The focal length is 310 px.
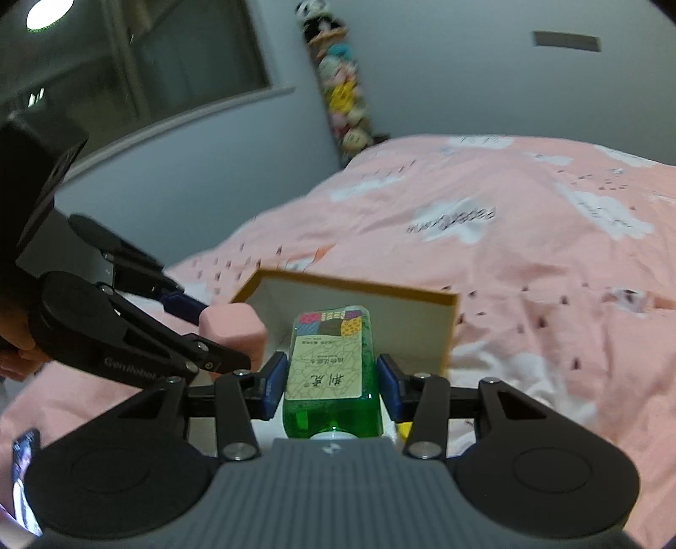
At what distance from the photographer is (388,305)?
299 mm

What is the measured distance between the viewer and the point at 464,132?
1.710 metres

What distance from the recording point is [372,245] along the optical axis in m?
0.562

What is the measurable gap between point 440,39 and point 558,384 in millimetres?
1976

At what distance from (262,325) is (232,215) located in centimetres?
145.6

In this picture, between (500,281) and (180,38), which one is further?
(180,38)

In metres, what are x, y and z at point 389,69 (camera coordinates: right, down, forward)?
(0.354, -1.378, 1.686)

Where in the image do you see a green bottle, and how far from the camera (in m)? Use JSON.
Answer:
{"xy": [330, 372], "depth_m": 0.130}

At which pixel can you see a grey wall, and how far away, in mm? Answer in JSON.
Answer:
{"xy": [464, 76], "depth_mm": 1480}

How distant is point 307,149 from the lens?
6.303 feet

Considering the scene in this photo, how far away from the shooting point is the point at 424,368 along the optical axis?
0.329 metres

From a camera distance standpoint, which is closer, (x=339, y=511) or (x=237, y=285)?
(x=339, y=511)

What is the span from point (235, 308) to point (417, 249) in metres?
0.375

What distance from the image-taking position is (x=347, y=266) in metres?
0.517

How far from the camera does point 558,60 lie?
1090 millimetres

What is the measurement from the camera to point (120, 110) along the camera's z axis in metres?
0.997

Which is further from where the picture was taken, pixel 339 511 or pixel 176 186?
pixel 176 186

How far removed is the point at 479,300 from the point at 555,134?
5.751 ft

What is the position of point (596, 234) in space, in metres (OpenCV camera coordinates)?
(0.436, -0.083, 0.390)
